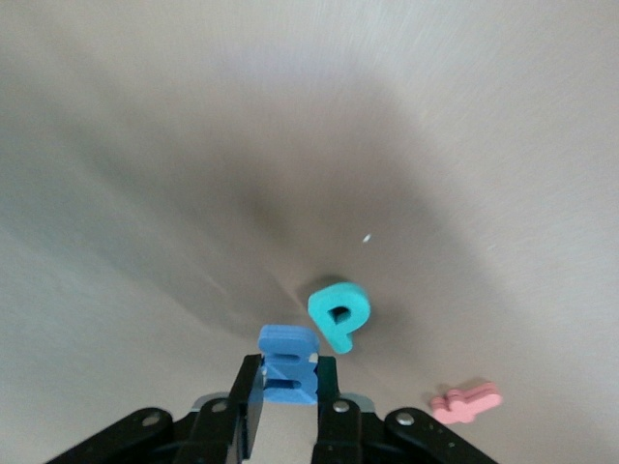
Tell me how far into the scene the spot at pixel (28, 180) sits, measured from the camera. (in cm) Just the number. 15.3
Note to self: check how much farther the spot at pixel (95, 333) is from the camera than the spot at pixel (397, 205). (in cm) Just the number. 3.3
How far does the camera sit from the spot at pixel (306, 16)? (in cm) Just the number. 12.5
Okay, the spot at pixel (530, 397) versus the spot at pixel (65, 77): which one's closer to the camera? spot at pixel (65, 77)
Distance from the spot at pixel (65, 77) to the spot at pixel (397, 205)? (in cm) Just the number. 13.4
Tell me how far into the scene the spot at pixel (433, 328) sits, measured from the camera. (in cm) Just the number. 17.5
